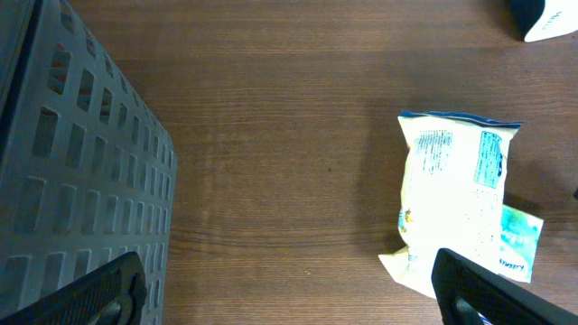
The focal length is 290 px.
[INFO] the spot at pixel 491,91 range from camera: 40.0 cm
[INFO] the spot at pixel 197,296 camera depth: 35.1 cm
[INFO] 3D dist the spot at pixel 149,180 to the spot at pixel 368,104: 28.9 cm
